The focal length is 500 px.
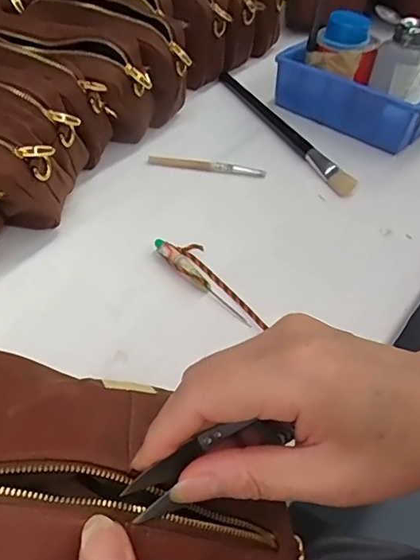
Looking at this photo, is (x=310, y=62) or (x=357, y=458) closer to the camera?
(x=357, y=458)

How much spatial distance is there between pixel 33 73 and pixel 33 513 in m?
0.389

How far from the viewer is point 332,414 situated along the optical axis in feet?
0.559

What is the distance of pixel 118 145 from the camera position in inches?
23.45

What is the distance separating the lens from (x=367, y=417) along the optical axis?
0.173 metres

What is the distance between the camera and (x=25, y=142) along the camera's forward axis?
1.333 feet

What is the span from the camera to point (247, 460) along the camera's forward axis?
18.8 cm

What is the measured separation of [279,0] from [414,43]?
260 mm

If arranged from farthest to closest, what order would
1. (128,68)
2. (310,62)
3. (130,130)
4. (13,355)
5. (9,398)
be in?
1. (310,62)
2. (130,130)
3. (128,68)
4. (13,355)
5. (9,398)

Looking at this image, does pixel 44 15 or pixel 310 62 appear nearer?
pixel 44 15

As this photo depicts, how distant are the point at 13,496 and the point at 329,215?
42.3 cm

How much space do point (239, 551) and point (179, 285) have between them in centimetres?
25.1

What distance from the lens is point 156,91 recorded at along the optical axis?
583 mm

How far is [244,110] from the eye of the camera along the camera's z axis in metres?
0.671

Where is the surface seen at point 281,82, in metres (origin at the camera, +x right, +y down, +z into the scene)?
(0.094, -0.260, 0.668)

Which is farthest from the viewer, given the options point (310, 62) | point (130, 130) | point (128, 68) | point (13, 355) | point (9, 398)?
point (310, 62)

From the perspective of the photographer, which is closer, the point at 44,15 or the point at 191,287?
the point at 191,287

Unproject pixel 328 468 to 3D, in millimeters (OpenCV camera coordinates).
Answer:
(42, 67, 179)

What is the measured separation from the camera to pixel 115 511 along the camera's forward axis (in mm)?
188

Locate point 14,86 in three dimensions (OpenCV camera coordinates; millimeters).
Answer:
(-169, -167, 431)

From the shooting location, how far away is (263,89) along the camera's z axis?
27.31 inches

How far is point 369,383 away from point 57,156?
1.204ft

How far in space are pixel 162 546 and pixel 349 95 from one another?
1.784 feet
